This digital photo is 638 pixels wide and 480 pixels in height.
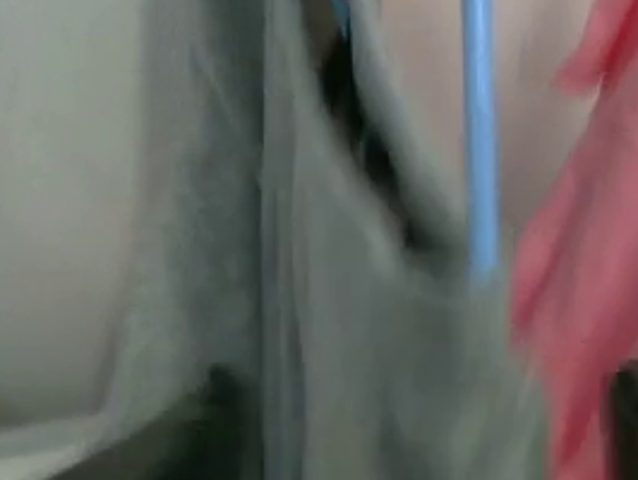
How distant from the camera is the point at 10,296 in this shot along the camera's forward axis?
594 millimetres

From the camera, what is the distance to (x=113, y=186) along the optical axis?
55.3 cm

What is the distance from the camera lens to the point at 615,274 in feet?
1.201

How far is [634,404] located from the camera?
4.68 inches

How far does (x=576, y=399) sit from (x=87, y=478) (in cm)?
33.2

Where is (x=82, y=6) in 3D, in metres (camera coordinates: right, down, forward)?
(-0.113, -0.114, 0.474)

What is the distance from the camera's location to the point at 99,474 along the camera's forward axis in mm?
101

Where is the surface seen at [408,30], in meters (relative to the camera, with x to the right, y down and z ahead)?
(0.051, -0.117, 0.526)

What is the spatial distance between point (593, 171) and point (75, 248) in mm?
333

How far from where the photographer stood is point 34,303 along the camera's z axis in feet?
1.971

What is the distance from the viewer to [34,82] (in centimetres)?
49.8

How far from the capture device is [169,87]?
516 millimetres

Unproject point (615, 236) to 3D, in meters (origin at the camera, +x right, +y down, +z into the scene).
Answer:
(0.116, -0.001, 0.359)

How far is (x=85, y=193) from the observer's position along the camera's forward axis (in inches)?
21.76
